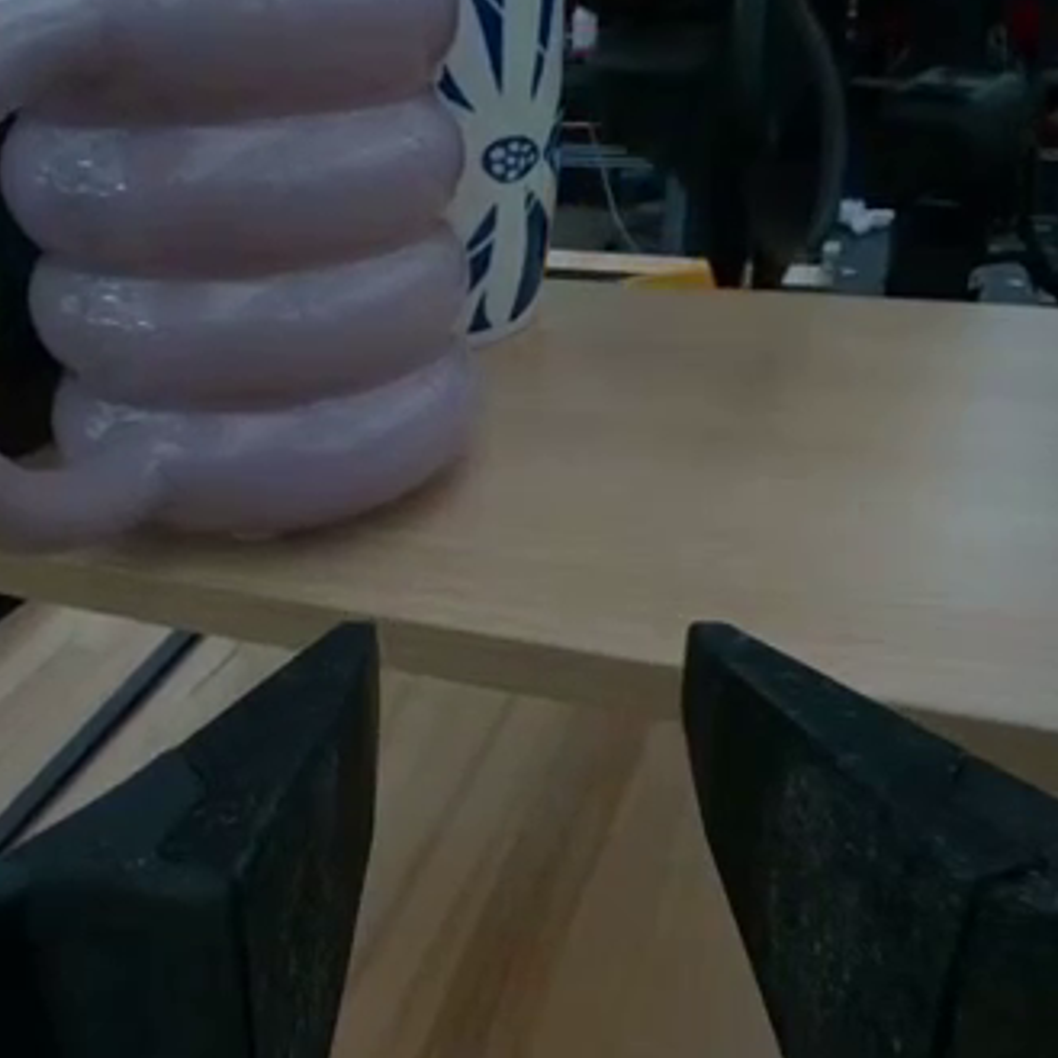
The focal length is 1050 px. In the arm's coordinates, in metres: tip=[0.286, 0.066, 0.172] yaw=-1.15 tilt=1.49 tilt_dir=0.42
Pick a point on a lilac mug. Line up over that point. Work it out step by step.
Lilac mug: pixel (223, 217)
Going straight down, the gripper lands at: (547, 909)
Offset right in the picture ≈ -0.046 m
Offset up in the picture ≈ 0.079 m
Picture right, in the arm's axes = (cos(yaw), sin(yaw)) = (cos(-1.15), sin(-1.15)) = (0.408, -0.913)
Picture up, in the arm's axes = (-sin(yaw), cos(yaw)) = (0.913, 0.408)
Move = offset right × picture right + offset up × picture up = -0.046 × (0.408, -0.913) + 0.079 × (0.913, 0.408) = (0.053, 0.074) m
Target = tip + move = (0.286, 0.066) + (0.053, 0.074) = (0.339, 0.140) m
Distance to move = √(0.053² + 0.074²) = 0.091 m
Lined up already (within 0.02 m)? 0.091 ≥ 0.02, so no
